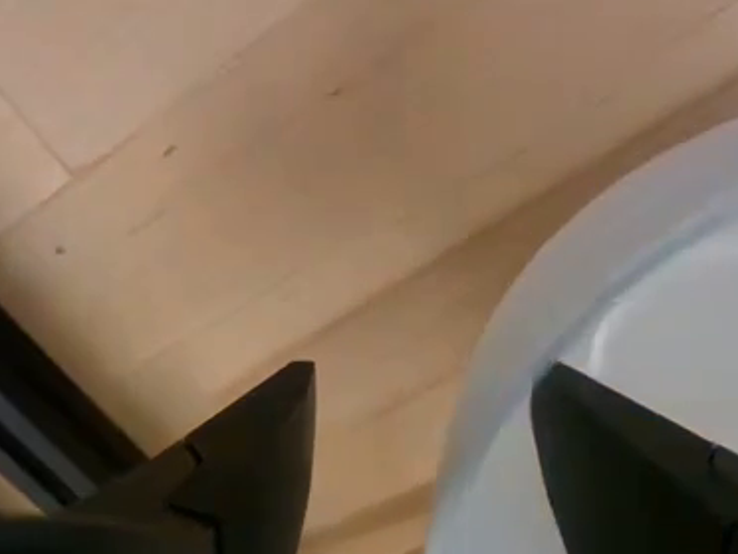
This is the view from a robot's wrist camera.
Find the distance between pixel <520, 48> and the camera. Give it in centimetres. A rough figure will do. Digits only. 13
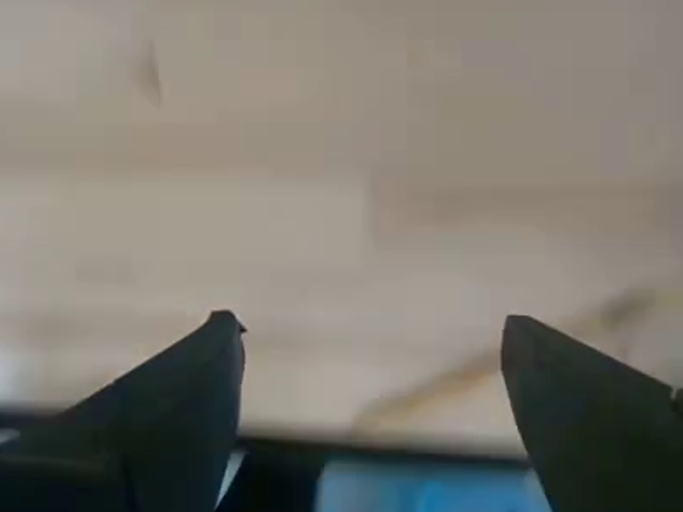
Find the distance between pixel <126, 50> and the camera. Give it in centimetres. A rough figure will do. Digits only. 25
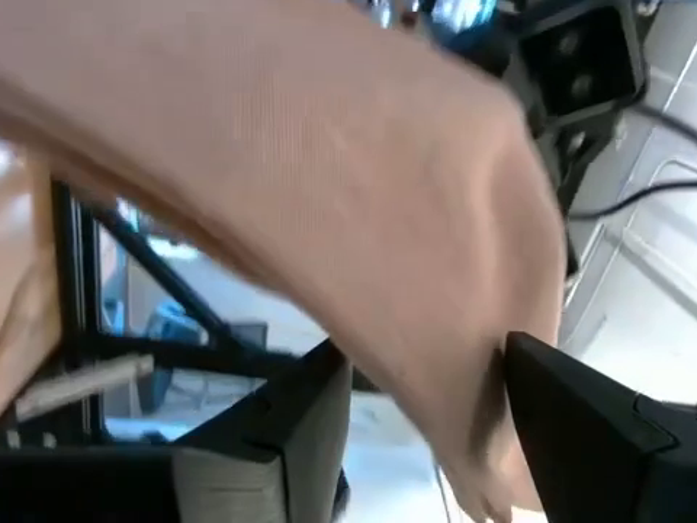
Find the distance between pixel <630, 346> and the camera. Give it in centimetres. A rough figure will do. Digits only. 271
